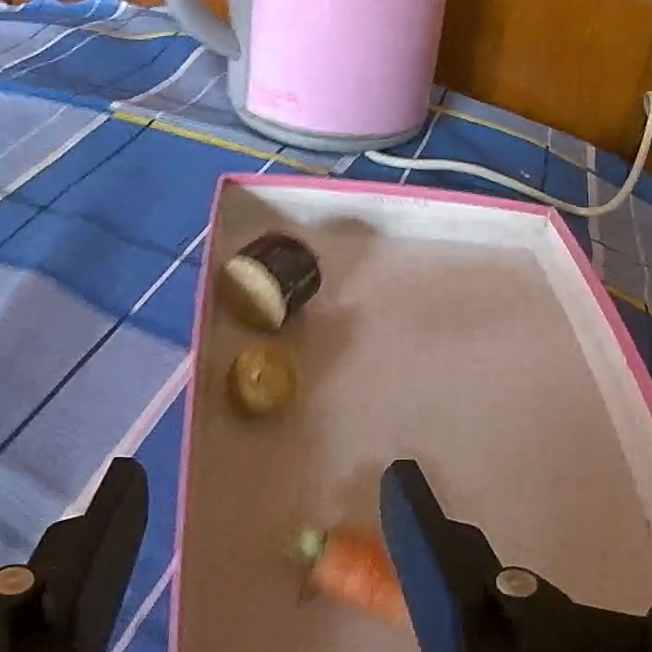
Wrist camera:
If the pink-rimmed tray at x=643, y=392 were pushed to the left in the image, would it end up nearer the photo's centre?
yes
Suppose the gripper picks items starting from the bottom of the frame and working up. Which of the small round brownish fruit at x=264, y=378 or the carrot does it pick second?
the small round brownish fruit
